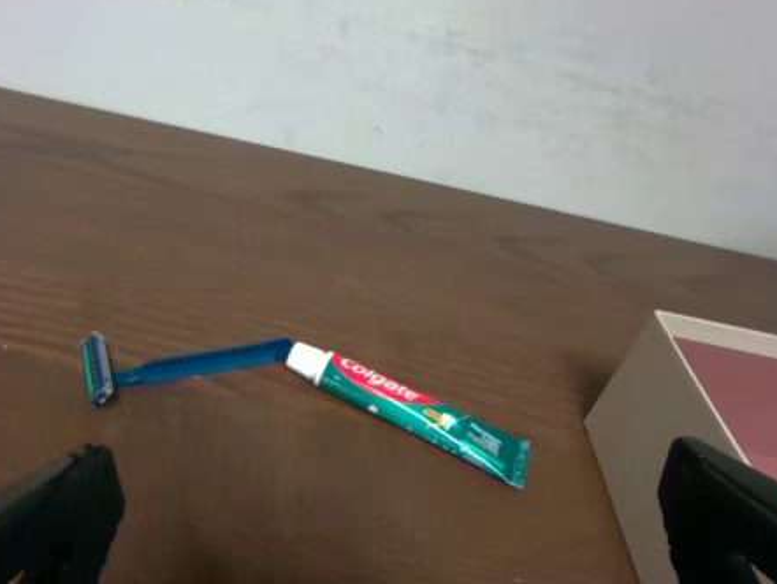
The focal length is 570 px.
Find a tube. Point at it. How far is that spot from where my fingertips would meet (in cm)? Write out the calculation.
Where the fingertips would meet: pixel (372, 471), depth ≈ 9.5 cm
Tube: pixel (496, 451), depth ≈ 31.3 cm
Ahead = object depth - fingertip depth = 31.3 - 9.5 = 21.8 cm
Right of the fingertips ≈ 6.6 cm
Down from the fingertips ≈ 6.6 cm
Total distance = √(ahead² + right² + down²) = √(21.8² + 6.6² + 6.6²) = 23.7 cm
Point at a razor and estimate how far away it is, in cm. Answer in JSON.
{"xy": [190, 365], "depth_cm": 32.3}
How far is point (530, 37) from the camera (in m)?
0.54
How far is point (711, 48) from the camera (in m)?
0.55
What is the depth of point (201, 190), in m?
0.50
